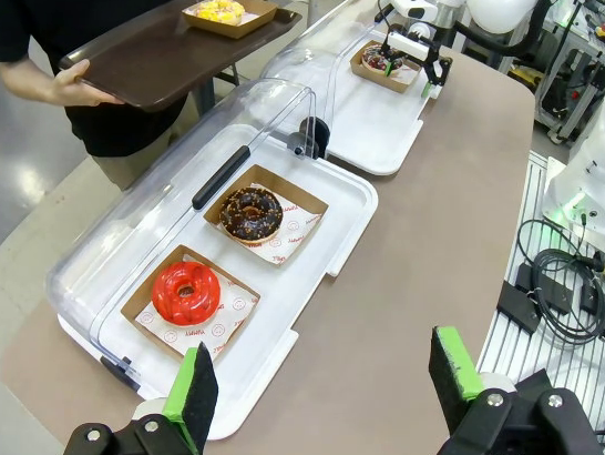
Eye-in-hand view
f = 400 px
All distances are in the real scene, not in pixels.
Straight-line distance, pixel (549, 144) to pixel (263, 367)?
246.0 centimetres
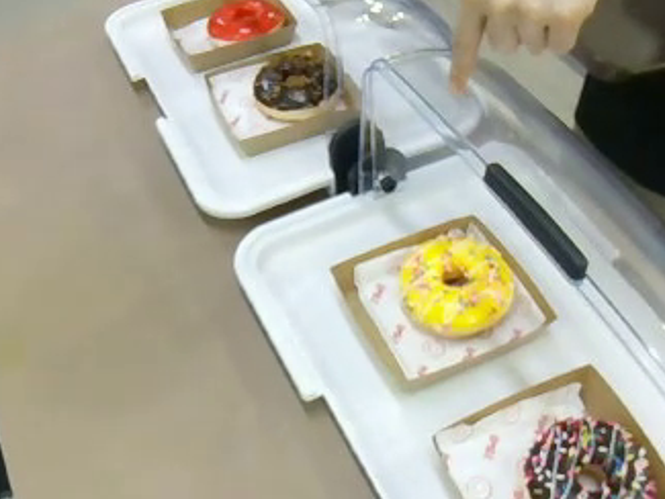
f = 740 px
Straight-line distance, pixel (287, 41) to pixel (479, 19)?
47.2 centimetres
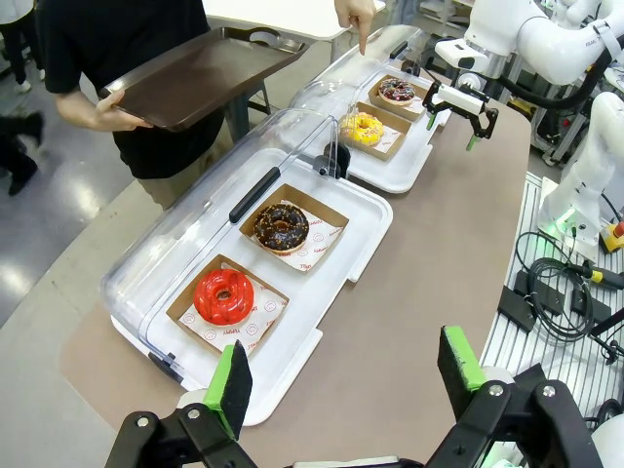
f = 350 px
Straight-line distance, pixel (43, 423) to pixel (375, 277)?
144.7 centimetres
